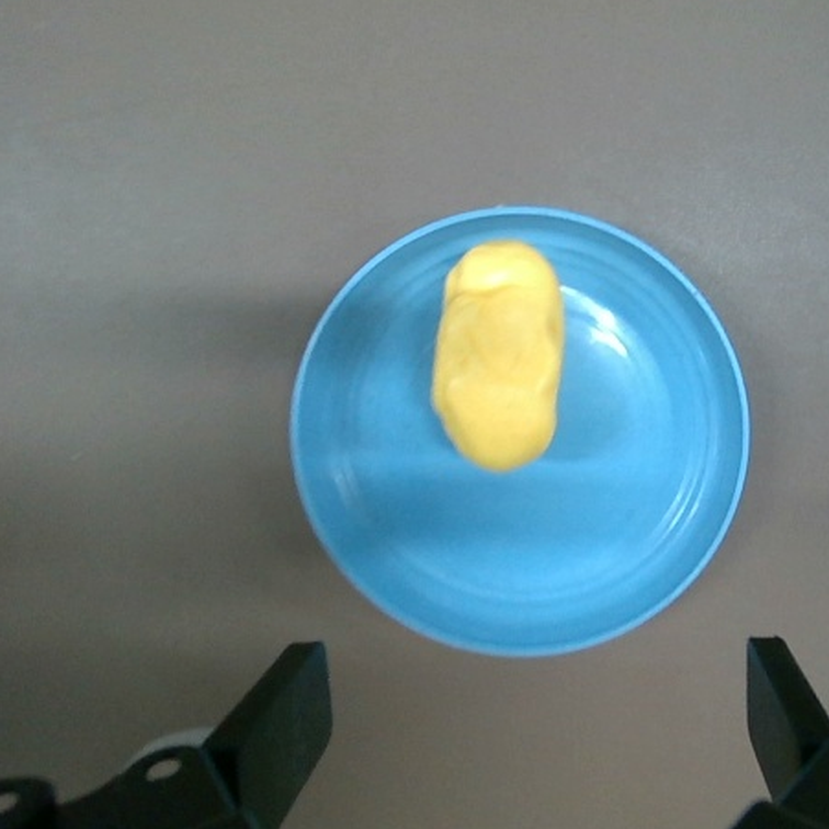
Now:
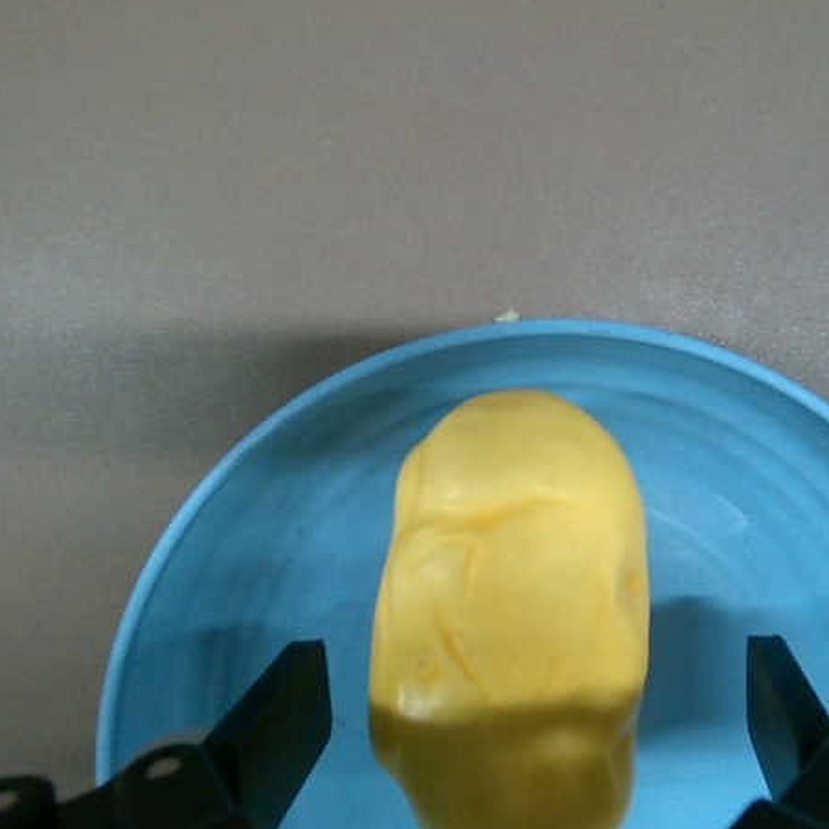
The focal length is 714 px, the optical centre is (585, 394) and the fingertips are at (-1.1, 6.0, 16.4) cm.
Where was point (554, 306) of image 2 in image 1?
[522, 200]
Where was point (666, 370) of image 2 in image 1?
[580, 236]
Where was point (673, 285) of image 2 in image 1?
[587, 192]
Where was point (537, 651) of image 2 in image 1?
[510, 350]
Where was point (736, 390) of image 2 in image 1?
[615, 247]
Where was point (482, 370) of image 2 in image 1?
[485, 233]
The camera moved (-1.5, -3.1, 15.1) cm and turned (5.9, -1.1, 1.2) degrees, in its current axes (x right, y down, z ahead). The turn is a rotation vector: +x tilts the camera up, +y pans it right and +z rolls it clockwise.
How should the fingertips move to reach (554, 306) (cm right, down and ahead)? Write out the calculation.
Same point in image 1: (522, 200)
Lens distortion: small, but the shift is too small to rely on once the turn is undone
Depth ≈ 17.1 cm
Right of the camera = (x - centre x) × depth / focal length = (554 - 585) × 17.1 / 714 = -0.7 cm
Down from the camera = (y - centre y) × depth / focal length = (306 - 394) × 17.1 / 714 = -2.1 cm
Offset = (right, down, depth) - fingertips = (-0.7, -2.1, 17.1) - (-1.1, 6.0, 16.4) = (0.4, -8.1, 0.7) cm
Between the fingers? no
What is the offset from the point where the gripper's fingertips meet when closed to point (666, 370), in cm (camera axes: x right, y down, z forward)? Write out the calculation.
Same point in image 1: (580, 236)
Lens distortion: small
Without the rotation = (580, 236) rotated by (-5.9, 1.1, -1.2) degrees = (591, 312)
Shift in x = 591 - 666 = -75 px
Pixels from centre = 591 - 585 = 6 px
Depth = (focal length × move right - pixels from centre × move ahead) / shift = (714 × (-1.5) - 6 × 15.1) / (-75) = (-1071 - 90.6) / (-75) = -1161.6 / (-75) = 15.5 cm
Right of the camera = (x - centre x) × depth / focal length = (666 - 585) × 15.5 / 714 = 1.8 cm
Down from the camera = (y - centre y) × depth / focal length = (370 - 394) × 15.5 / 714 = -0.5 cm
Offset = (right, down, depth) - fingertips = (1.8, -0.5, 15.5) - (-1.1, 6.0, 16.4) = (2.9, -6.5, -0.9) cm
Between the fingers? no
